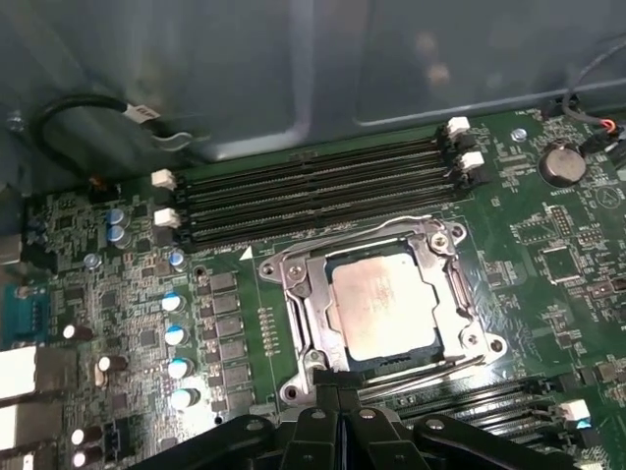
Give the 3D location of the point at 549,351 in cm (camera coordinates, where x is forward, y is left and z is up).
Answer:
(17.5, -10.8, -5.3)

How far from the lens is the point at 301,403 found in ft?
0.541

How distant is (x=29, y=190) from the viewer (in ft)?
0.637

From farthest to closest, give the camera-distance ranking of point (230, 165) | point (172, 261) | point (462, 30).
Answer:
point (230, 165) → point (172, 261) → point (462, 30)

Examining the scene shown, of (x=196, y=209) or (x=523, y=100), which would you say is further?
(x=523, y=100)

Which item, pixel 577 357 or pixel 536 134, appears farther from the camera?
pixel 536 134

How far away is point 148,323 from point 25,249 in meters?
0.061

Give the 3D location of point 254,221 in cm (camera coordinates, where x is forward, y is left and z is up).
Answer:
(19.4, 2.9, 0.7)

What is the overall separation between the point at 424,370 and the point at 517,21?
152 mm

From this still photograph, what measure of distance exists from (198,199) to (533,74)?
0.591ft

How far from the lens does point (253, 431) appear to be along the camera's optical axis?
0.339 ft

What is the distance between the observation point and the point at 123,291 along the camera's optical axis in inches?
7.20

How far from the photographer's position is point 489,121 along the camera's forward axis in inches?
8.53

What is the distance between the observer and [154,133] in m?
0.179

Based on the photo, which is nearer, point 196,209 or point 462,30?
point 462,30

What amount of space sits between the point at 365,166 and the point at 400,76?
0.047m

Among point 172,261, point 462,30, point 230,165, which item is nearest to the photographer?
point 462,30

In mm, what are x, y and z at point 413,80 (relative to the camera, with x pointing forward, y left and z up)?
(181, -47, 72)

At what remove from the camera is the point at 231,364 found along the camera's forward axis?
17.1cm

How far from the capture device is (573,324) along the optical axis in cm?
17.9

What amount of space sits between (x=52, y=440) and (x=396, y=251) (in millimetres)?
168

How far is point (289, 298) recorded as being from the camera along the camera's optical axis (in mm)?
178

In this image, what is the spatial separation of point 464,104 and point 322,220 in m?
0.100
